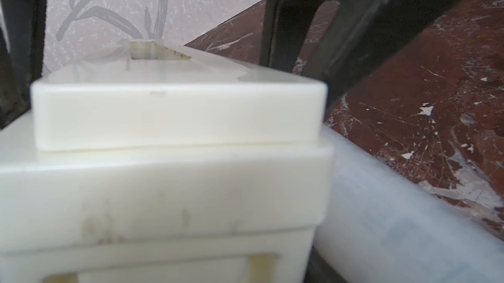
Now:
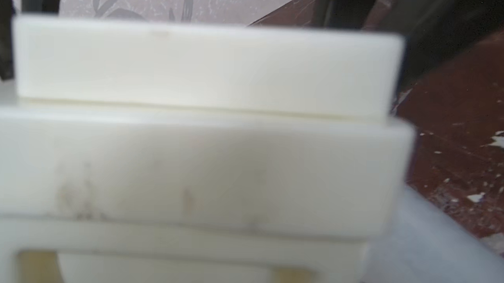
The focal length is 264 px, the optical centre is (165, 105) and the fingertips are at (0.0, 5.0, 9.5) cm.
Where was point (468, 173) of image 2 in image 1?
[402, 137]
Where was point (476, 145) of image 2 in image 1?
[408, 114]
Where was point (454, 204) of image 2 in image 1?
[391, 162]
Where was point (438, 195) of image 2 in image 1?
[379, 156]
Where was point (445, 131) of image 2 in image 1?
[385, 106]
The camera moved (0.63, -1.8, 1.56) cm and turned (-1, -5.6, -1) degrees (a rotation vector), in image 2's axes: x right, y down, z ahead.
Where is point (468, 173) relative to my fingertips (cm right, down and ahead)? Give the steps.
Same point in image 1: (402, 137)
Lens distortion: small
With the camera's turn undone = (402, 137) rotated by (1, 5.6, 1) degrees = (452, 140)
Parallax in y = 140 - 173 = -33 px
Pixels from centre = 140 - 105 = 35 px
Depth = (focal length * move down - pixels from centre * move ahead) / parallax = (264 * (-1.8) - 35 * 1.56) / (-33) = (-475.2 - 54.6) / (-33) = -529.8 / (-33) = 16.1 cm
Right of the camera ~ 18.6 cm
Down from the camera ~ 3.9 cm
Offset = (right, down, depth) - fingertips = (18.6, 3.9, 16.1) - (0.0, 5.0, 9.5) = (18.6, -1.1, 6.6) cm
Would the fingertips close on that exact spot? no
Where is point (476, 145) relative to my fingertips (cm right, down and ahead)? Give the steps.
Same point in image 1: (408, 114)
Lens distortion: small, but non-square pixels can throw off triangulation
Depth ~ 18.1 cm
Right of the camera ~ 21.5 cm
Down from the camera ~ 2.5 cm
Offset = (right, down, depth) - fingertips = (21.5, 2.5, 18.1) - (0.0, 5.0, 9.5) = (21.5, -2.5, 8.6) cm
Would the fingertips close on that exact spot? no
